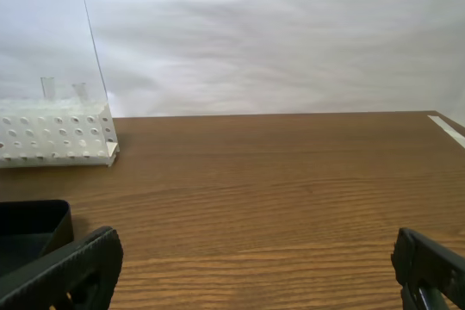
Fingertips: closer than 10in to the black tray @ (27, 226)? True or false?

False

